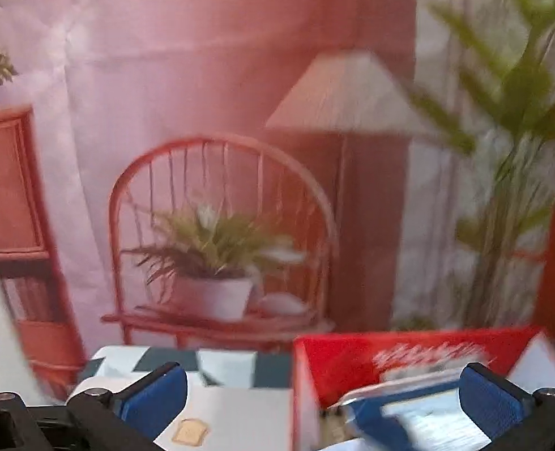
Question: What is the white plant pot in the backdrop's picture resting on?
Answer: The seat of a red chair

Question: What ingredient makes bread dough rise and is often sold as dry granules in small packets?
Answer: Yeast

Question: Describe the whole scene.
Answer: A printed backdrop shows a room with a red spindle-back chair, potted plants and a lamp with a pale shade. In front of it are an open red box with blue and white contents and a white surface with a dark and white checkered pattern behind it. Two blue gripper fingers reach in from the lower left and lower right.

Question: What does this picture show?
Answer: A robot gripper's view of an open red box in front of a backdrop printed with a chair, a lamp and plants.

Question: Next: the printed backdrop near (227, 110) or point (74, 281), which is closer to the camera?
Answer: the printed backdrop near (227, 110)

